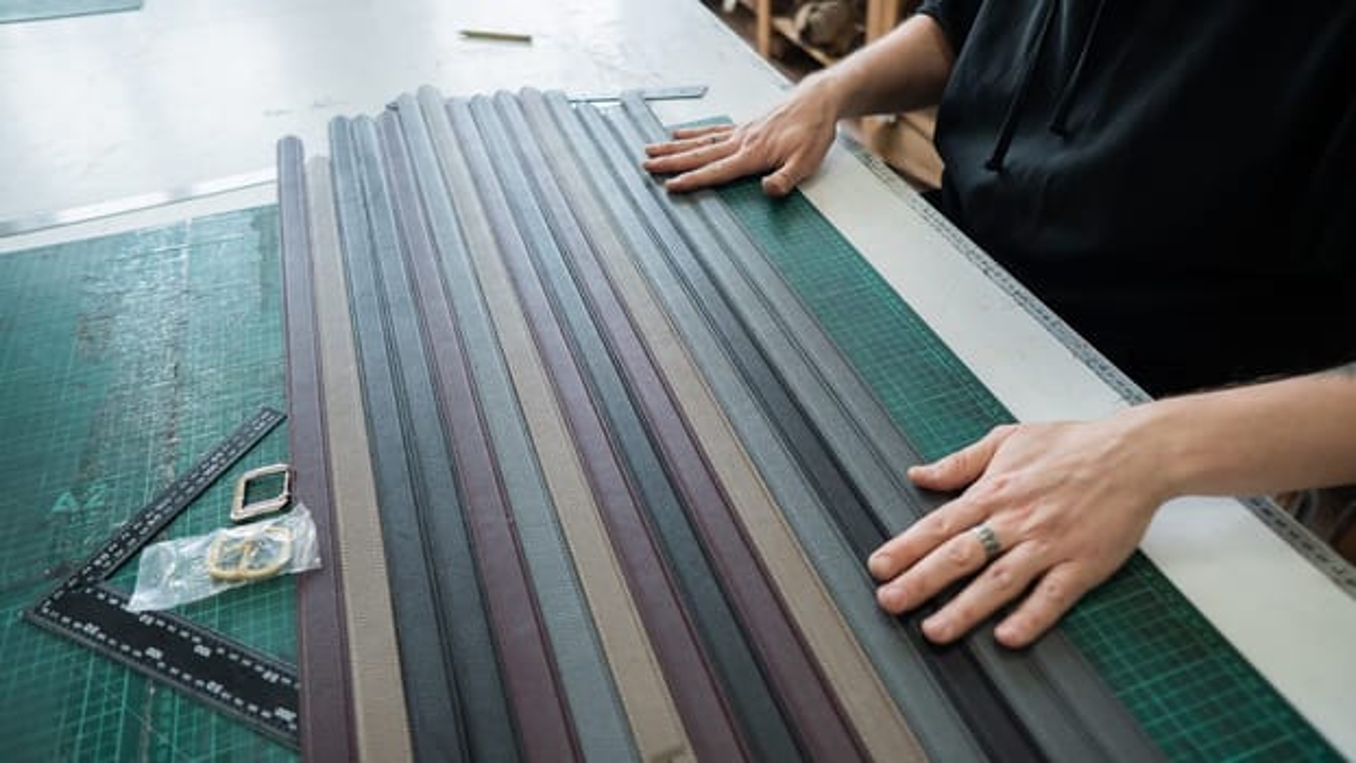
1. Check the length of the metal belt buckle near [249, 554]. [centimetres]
5 cm
